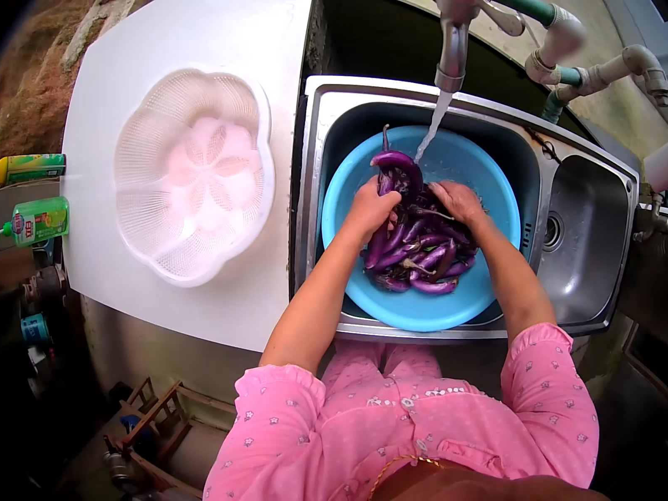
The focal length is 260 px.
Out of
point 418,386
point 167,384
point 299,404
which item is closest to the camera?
point 299,404

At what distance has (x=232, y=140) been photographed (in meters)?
0.34

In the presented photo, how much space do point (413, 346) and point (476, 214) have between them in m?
0.35

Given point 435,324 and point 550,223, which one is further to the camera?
point 550,223

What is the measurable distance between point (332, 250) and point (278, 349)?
145mm

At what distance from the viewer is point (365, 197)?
37.0 centimetres

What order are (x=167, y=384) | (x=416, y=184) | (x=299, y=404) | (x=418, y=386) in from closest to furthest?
1. (x=299, y=404)
2. (x=418, y=386)
3. (x=416, y=184)
4. (x=167, y=384)

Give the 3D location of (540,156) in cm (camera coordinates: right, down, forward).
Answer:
(36.0, -16.5, 32.0)

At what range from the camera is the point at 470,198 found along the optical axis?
41.8cm

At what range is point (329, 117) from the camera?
0.36 metres

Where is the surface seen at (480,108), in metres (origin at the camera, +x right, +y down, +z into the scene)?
(0.229, -0.224, 0.312)

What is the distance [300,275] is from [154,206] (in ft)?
0.97

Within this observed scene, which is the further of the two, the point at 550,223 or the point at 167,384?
the point at 167,384

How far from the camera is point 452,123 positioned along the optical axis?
1.335ft

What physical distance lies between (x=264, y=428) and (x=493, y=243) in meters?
0.39

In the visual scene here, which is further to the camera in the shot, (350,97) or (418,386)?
(350,97)

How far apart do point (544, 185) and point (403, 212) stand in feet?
0.92

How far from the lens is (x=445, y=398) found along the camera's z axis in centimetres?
22.7

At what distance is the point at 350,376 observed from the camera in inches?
19.93

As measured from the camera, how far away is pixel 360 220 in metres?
0.35

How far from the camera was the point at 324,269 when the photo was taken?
325 mm

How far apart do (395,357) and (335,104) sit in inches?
21.83

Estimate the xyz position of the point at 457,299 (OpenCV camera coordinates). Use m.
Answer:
(0.238, 0.097, 0.451)
